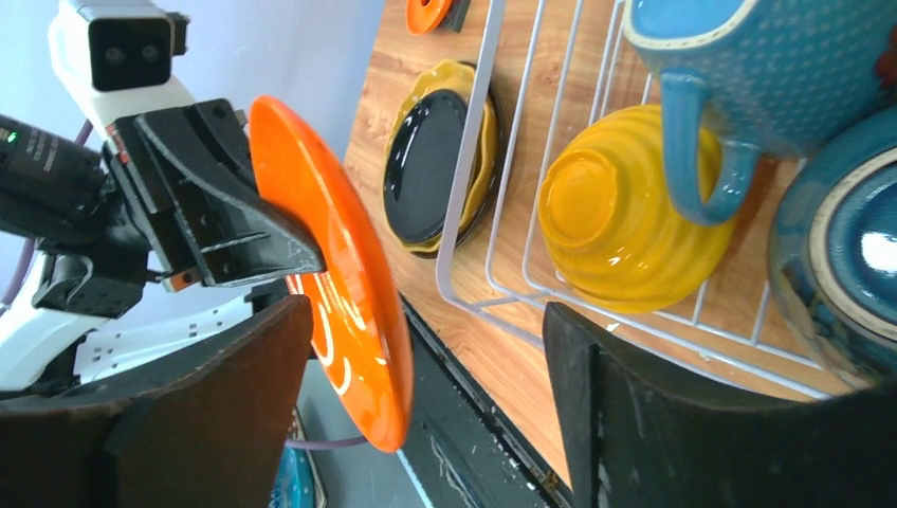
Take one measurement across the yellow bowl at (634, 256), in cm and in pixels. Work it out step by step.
Physical size ~ 10.7 cm
Edge pixels: (576, 138), (680, 299)
Size in pixels = sqrt((680 - 576)**2 + (299 - 138)**2) = 192 px
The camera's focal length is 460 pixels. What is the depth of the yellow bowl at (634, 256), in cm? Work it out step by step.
Distance = focal length * physical size / size in pixels = 460 * 10.7 / 192 = 25.6 cm
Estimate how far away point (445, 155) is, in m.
0.432
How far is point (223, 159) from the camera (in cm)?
25.0
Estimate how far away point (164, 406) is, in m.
0.070
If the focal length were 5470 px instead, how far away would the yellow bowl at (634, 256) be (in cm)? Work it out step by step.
Distance = focal length * physical size / size in pixels = 5470 * 10.7 / 192 = 304.8 cm
